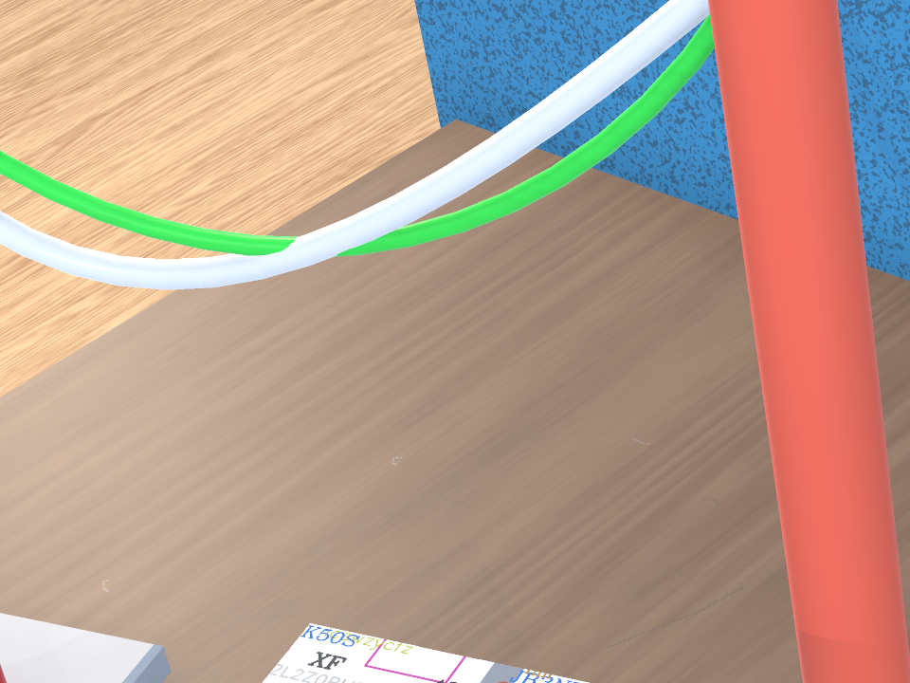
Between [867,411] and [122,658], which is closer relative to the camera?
[867,411]

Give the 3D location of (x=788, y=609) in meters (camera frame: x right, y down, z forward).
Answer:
(0.107, 0.086, 0.858)

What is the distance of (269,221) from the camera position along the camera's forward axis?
290.8cm

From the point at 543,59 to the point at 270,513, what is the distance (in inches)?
10.05

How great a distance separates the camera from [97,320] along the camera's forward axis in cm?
279.9

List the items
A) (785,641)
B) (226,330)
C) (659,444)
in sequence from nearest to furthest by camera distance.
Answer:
(785,641) → (659,444) → (226,330)

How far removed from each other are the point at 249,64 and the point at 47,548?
7.604ft

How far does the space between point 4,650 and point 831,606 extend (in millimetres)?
338

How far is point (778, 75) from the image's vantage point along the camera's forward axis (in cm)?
57.4

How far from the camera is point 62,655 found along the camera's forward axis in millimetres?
880

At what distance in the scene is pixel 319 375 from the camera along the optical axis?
3.351ft

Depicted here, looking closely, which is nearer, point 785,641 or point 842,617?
point 842,617

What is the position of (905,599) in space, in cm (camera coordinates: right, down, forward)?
(14.3, 8.2, 85.1)

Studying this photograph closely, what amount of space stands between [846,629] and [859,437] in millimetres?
56

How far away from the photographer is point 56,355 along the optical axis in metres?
2.754

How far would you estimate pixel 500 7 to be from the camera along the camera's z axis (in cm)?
110.9

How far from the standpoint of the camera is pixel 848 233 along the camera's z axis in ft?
1.969

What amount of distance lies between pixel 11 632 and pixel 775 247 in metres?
0.387

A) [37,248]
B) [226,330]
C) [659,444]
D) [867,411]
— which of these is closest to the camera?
[867,411]

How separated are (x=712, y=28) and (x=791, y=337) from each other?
2.99 inches

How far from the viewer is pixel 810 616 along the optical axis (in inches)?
25.94

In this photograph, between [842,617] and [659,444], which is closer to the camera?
[842,617]

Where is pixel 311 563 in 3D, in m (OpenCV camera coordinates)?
(-0.049, 0.076, 0.923)
